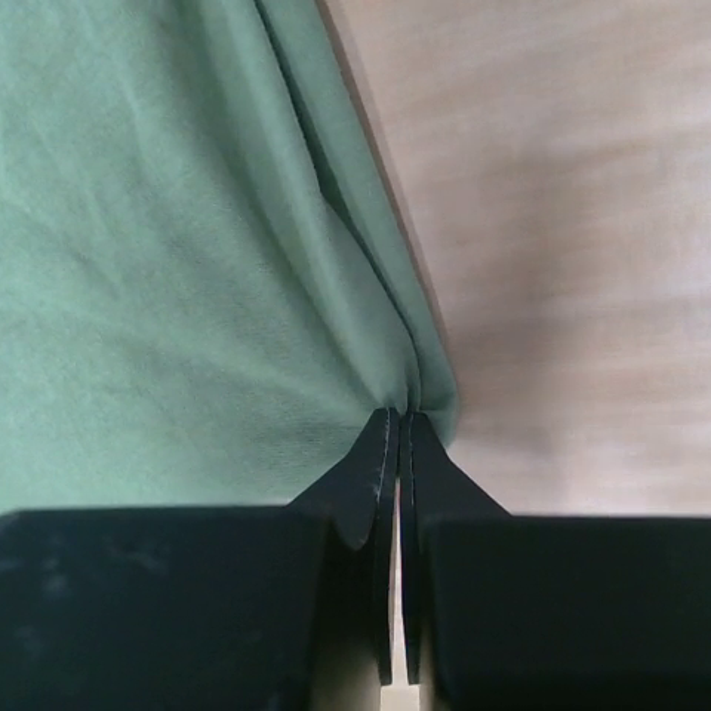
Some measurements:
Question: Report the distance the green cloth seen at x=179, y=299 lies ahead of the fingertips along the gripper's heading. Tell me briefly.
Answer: Around 1.1 inches to go.

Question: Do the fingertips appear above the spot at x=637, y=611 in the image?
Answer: Yes.

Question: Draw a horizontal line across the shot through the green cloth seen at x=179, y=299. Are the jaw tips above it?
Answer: No.

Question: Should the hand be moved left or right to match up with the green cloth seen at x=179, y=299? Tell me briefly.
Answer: From what I can see, left.

